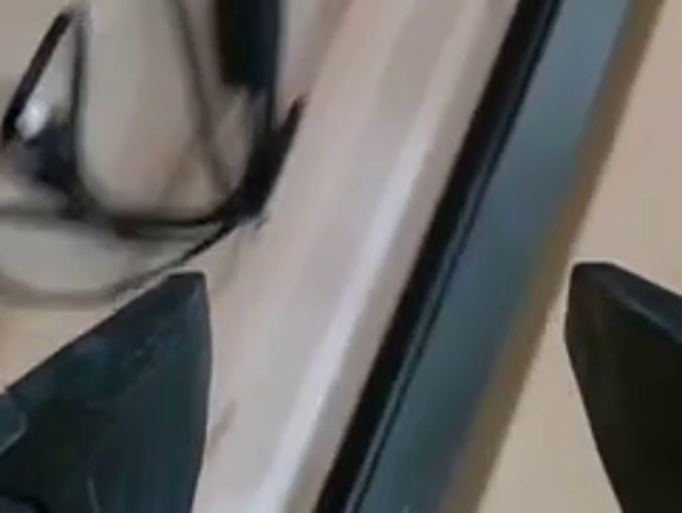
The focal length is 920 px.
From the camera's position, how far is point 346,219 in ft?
1.630

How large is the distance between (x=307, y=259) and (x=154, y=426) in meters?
0.392

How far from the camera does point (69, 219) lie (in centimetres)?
35.9

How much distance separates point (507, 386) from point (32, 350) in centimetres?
32.2

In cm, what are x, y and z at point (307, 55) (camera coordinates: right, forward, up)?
(-1.7, 44.4, 9.9)

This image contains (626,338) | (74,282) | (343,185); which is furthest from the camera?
(343,185)

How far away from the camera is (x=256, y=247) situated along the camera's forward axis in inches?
17.60

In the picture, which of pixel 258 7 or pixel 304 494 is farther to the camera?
pixel 304 494

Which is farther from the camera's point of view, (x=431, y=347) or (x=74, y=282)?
(x=431, y=347)

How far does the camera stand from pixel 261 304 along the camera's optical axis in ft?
1.508

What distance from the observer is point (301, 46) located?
43.9 centimetres

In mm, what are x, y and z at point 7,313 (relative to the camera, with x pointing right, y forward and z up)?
(-128, 349, -21)

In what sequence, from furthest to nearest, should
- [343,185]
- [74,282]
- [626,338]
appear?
[343,185] > [74,282] > [626,338]

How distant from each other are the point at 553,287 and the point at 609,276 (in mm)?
507

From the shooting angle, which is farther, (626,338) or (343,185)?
(343,185)

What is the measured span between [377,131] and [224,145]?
4.42 inches

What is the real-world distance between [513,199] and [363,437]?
0.178 m

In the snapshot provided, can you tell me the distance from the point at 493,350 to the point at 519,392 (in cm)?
3.7

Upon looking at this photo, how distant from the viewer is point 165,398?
9.0 cm

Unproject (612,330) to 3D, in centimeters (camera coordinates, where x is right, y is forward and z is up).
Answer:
(2.7, 9.5, -0.7)

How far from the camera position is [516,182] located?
0.588 m

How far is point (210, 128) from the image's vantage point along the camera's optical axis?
40.5cm

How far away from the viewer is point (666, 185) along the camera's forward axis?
2.243 feet
